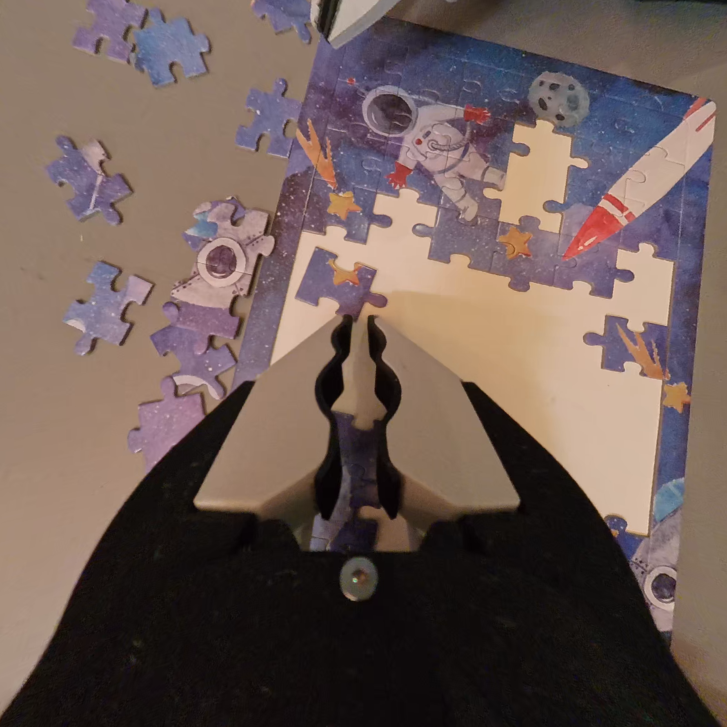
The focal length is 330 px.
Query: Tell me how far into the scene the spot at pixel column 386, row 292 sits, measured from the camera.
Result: about 158 mm
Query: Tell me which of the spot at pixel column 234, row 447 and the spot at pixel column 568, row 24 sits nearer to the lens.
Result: the spot at pixel column 234, row 447
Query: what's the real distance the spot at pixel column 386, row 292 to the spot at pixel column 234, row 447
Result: about 106 mm
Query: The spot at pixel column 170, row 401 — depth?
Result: about 148 mm
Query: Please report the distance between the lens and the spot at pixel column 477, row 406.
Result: about 88 mm
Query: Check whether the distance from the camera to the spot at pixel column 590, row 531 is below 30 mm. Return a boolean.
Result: false
